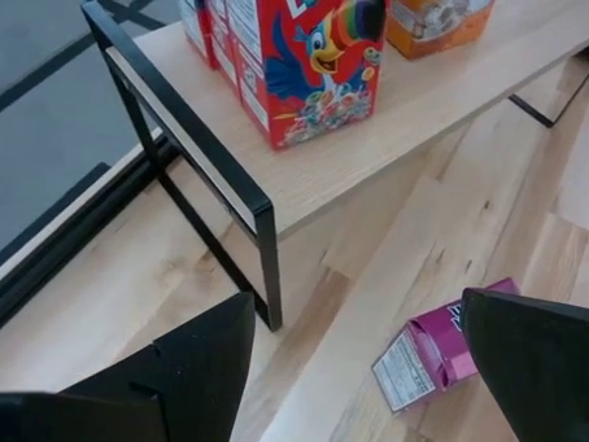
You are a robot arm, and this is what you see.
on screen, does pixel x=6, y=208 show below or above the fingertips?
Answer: Pixel x=6, y=208 appears above the fingertips in the shot.
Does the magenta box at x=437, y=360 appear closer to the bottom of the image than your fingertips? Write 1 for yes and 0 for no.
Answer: 1.
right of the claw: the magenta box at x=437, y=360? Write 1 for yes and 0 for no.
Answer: 1
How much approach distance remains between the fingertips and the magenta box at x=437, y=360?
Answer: Around 0.096 m to go.
